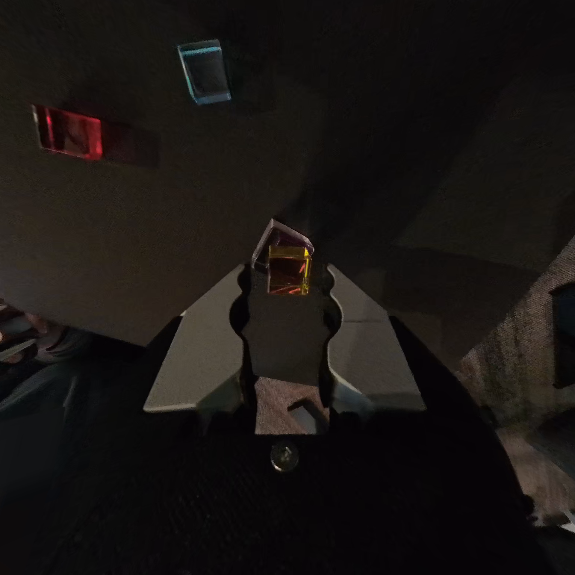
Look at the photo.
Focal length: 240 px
Q: Find the depth of the red block at (70, 132).
A: about 15.6 centimeters
Q: What distance is the surface at (550, 349) from the camera at?
A: about 96.7 centimeters
Q: Which is at less depth: the purple block at (280, 236) or the yellow block at (289, 270)?
A: the yellow block
Q: How big is the depth gap between the pale blue block at (205, 71) and the surface at (195, 351)?
A: about 7.5 centimeters
Q: So how far away from us is the surface at (151, 119) in this picture?
A: about 17.1 centimeters
Q: Tell me how far into the scene the surface at (267, 62) sits, measured from the camera.
A: about 16.5 centimeters
Q: How far does the camera sit from the surface at (519, 22)?
A: about 16.7 centimeters
Q: Can you estimate how far the purple block at (280, 236) is from the pale blue block at (205, 71)?
A: about 11.8 centimeters
